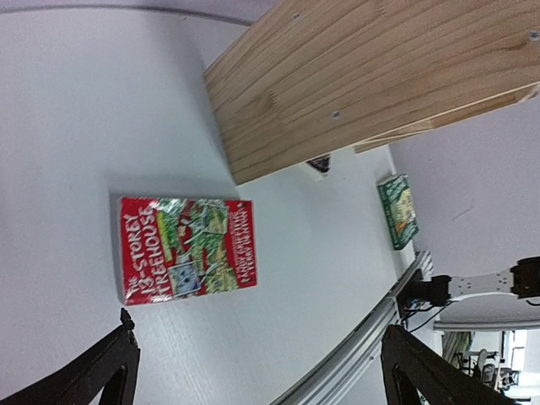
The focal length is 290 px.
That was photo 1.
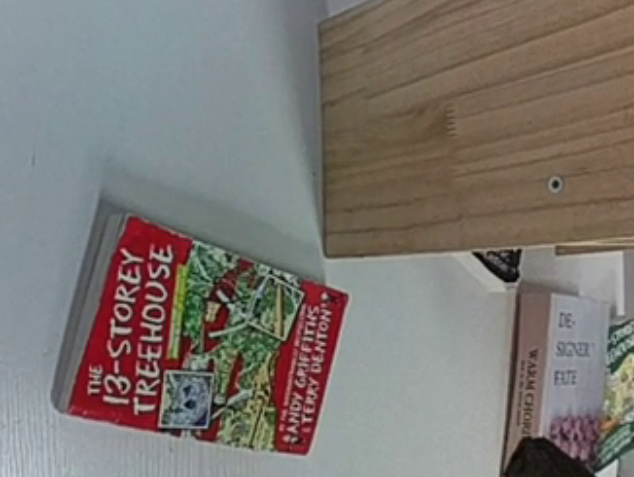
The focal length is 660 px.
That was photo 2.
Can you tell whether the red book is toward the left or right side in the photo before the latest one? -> left
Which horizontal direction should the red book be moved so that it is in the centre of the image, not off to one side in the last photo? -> right
